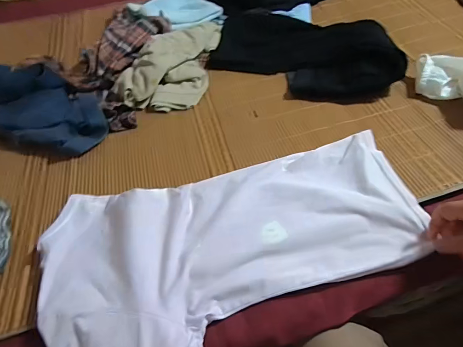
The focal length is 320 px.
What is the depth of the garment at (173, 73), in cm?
77.0
